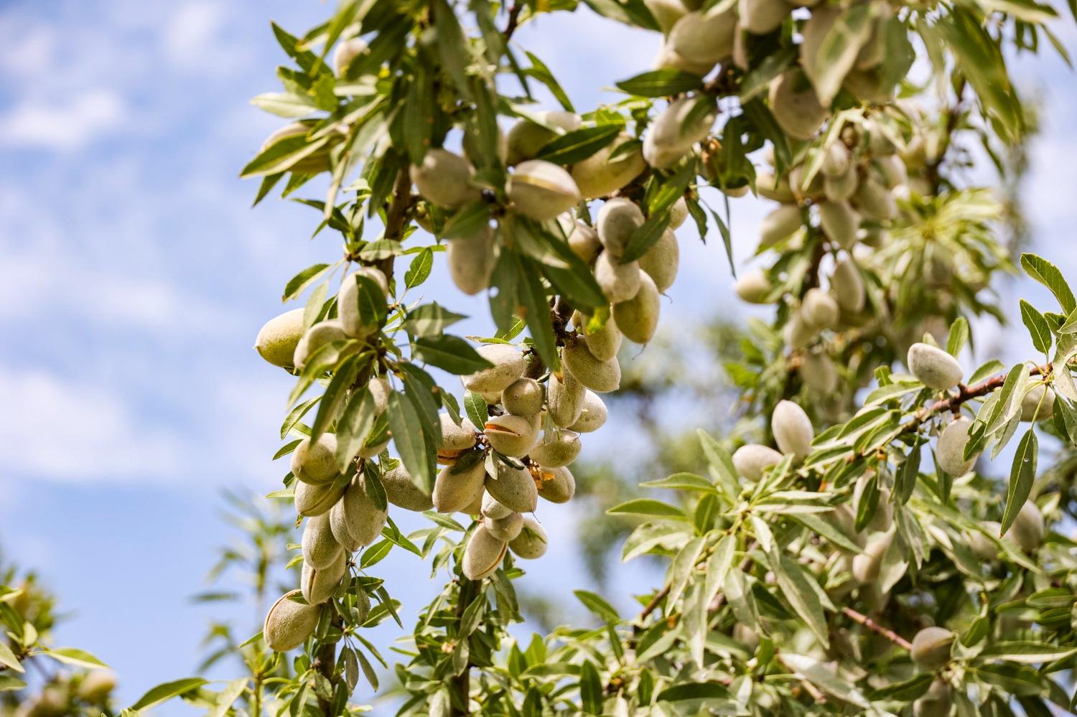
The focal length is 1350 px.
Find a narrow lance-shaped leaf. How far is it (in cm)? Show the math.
Position in the image: (1021, 477)
Edge pixels: (1004, 534), (1033, 430)
Size in the image = √((1033 - 1004)² + (534 - 430)²) = 108 px
Physical size ≈ 6.5 cm
Depth = focal length · physical size / size in the image = 1350 · 6.5 / 108 = 81.2 cm
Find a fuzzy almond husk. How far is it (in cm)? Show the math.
Position in the image: (497, 372)
Edge pixels: (469, 390), (519, 351)
Size in the image = √((519 - 469)² + (390 - 351)²) = 63 px
Physical size ≈ 3.6 cm
Depth = focal length · physical size / size in the image = 1350 · 3.6 / 63 = 77.1 cm
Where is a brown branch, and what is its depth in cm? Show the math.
Position in the image: (966, 396)
Edge pixels: (902, 426), (1049, 364)
Size in the image = √((1049 - 902)² + (426 - 364)²) = 160 px
Physical size ≈ 10.7 cm
Depth = focal length · physical size / size in the image = 1350 · 10.7 / 160 = 90.3 cm
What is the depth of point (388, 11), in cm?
63.8
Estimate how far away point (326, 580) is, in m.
0.81
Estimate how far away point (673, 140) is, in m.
0.67
